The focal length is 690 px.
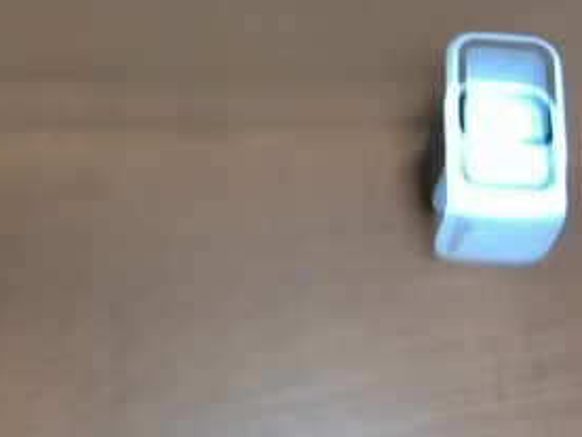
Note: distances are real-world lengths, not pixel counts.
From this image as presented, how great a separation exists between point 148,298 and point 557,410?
0.299m

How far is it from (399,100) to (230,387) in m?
0.328

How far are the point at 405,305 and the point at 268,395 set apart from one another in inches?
5.33

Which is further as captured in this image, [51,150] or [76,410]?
[51,150]

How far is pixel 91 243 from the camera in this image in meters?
0.539

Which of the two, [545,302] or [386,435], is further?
[545,302]

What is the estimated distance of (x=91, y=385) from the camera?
459 mm

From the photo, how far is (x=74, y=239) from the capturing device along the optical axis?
0.540 metres

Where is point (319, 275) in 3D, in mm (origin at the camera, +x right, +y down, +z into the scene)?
(20, 46, 553)

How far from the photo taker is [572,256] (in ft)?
1.985

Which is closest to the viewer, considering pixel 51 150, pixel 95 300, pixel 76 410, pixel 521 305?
pixel 76 410

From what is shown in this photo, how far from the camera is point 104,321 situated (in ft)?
1.620

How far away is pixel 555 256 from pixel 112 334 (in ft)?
1.192

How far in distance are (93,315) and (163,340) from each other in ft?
0.187

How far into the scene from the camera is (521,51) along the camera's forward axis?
0.618 metres

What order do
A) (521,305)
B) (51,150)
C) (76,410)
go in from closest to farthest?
(76,410)
(521,305)
(51,150)

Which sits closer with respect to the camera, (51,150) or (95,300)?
(95,300)

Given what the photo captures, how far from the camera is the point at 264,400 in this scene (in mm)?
474

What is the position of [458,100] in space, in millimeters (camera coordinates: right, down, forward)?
(127, -91, 576)

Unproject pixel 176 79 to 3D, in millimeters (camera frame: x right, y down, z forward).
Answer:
(-105, -124, 615)

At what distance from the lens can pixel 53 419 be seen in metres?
0.438

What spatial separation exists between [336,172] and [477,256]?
0.139m

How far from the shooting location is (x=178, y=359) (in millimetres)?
484
